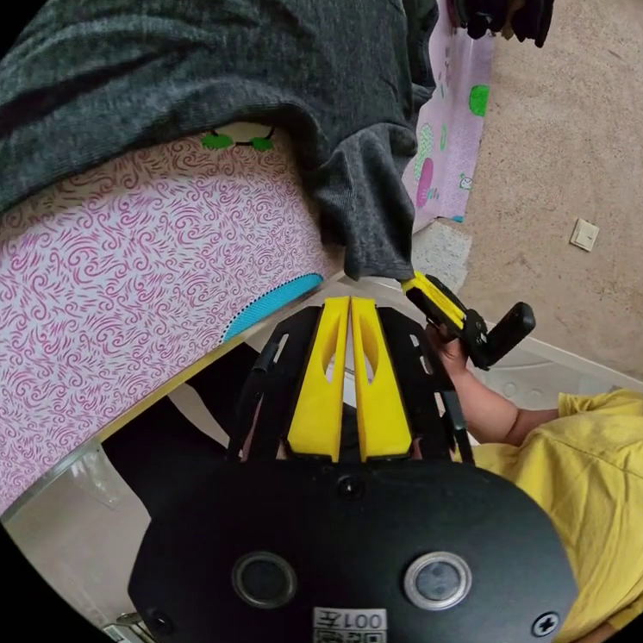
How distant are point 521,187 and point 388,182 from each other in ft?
2.659

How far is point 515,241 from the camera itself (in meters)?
0.699

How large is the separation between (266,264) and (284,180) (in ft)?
0.214

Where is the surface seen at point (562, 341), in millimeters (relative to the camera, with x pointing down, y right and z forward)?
(121, 1083, 752)

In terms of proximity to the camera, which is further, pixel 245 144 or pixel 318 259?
pixel 318 259

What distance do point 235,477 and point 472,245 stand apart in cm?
103.8

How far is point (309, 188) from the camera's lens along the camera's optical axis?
186mm

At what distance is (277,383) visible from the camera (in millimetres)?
83

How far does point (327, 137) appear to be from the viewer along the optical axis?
6.13 inches

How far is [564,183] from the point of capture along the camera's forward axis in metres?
0.471

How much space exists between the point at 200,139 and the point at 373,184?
17.2 centimetres

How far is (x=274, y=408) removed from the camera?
0.248 feet

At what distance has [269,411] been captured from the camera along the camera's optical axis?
0.074m

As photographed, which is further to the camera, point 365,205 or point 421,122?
point 421,122

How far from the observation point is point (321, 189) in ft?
0.613

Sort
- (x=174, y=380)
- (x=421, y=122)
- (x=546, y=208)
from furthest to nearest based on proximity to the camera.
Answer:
(x=546, y=208) > (x=421, y=122) > (x=174, y=380)

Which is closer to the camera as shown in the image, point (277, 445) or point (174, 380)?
point (277, 445)

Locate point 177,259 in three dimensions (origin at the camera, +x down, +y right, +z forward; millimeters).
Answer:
(-32, -82, 123)

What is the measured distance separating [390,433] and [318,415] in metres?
0.022

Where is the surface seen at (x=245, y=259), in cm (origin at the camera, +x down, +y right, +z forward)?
(-4.3, -5.5, 16.5)

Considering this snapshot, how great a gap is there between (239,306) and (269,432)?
125mm

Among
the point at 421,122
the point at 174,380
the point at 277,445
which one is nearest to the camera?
the point at 277,445

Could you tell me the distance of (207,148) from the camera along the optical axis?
0.106 metres
